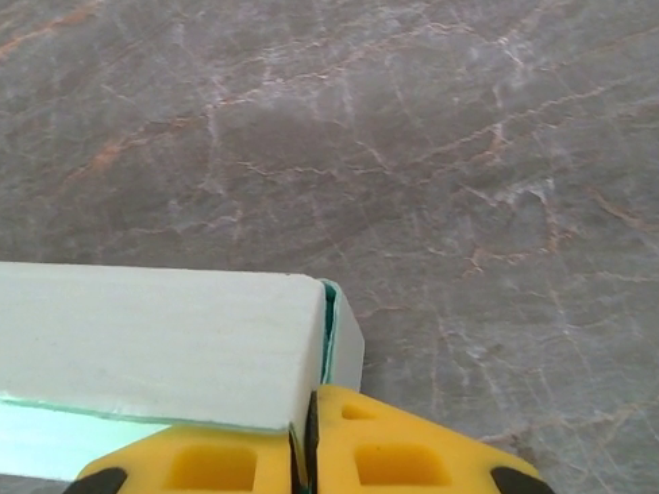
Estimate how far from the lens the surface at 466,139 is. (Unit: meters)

0.234

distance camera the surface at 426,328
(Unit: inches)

8.6

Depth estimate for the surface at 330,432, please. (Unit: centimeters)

7.4

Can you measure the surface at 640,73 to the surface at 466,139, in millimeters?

78

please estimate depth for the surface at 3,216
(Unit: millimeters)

275

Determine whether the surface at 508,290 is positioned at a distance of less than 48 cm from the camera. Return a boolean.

true

